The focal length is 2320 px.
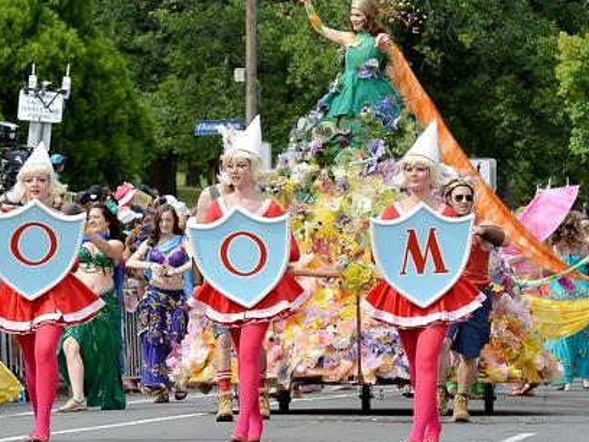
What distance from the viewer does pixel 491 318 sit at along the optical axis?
1918 cm

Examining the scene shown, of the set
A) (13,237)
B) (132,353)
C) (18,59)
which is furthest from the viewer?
(18,59)

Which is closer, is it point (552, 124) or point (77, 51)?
point (77, 51)

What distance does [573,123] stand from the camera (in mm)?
44000

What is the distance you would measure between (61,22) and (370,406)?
19.8 meters

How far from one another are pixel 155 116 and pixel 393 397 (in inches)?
1276

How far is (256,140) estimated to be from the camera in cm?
1522

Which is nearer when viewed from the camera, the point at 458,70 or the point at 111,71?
the point at 111,71

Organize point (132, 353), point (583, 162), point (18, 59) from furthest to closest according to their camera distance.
point (583, 162)
point (18, 59)
point (132, 353)

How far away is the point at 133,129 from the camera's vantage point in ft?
133

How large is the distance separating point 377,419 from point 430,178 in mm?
4016

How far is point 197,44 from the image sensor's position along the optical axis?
53.7m

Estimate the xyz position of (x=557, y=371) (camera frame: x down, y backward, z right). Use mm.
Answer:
(1294, -19906, 2260)

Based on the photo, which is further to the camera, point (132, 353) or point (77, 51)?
point (77, 51)

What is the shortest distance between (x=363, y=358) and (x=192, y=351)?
1.61 meters

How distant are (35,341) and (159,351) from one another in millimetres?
7367

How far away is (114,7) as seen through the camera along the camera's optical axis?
5557 centimetres

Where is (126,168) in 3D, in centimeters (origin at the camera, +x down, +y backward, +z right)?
(-92, -4044, -294)

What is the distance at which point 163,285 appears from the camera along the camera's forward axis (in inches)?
875

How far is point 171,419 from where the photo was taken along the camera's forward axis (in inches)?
740

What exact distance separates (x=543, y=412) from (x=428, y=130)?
5.70 meters

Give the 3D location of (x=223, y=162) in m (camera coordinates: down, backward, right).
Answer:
(-0.38, -15.14, -0.47)

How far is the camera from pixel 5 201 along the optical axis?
18770 mm
